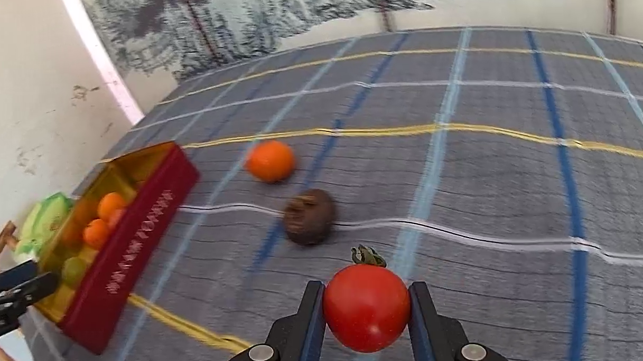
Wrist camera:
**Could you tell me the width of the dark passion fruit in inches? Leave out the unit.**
1.5

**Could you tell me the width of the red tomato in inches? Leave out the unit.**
1.3

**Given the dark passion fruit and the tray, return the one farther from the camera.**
tray

